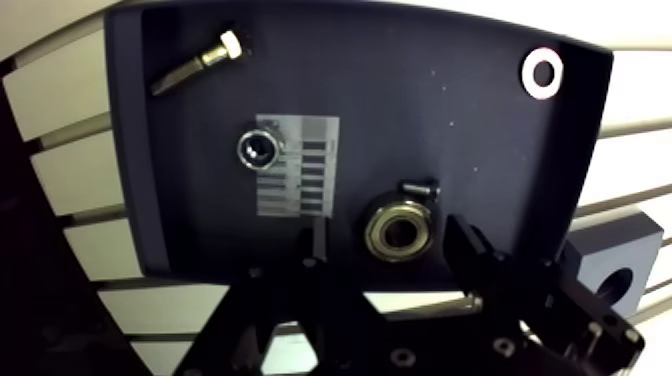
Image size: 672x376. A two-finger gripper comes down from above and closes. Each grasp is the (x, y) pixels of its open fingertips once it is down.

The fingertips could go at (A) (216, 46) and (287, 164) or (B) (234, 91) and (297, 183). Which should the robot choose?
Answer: B

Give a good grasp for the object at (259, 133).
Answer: [[219, 126], [307, 158]]

